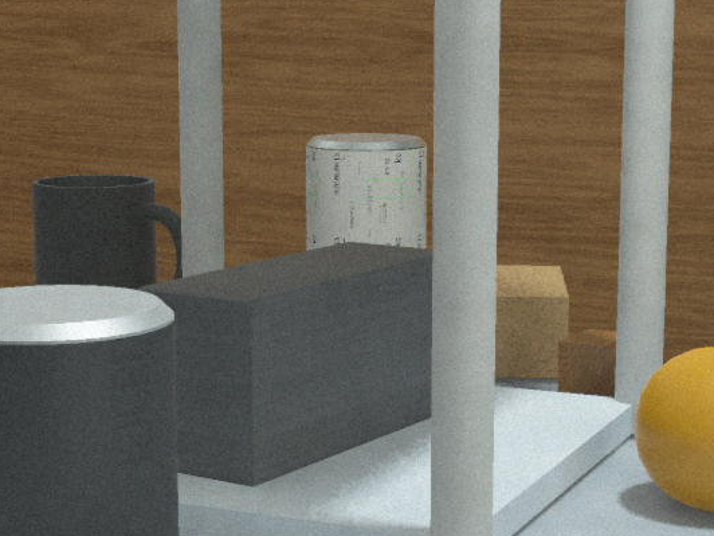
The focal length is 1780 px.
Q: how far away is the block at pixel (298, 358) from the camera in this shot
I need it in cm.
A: 68.7 centimeters
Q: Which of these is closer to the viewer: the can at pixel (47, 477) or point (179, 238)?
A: the can at pixel (47, 477)
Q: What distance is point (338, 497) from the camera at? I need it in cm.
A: 65.7 centimeters
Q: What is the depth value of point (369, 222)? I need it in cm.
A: 106.7 centimeters
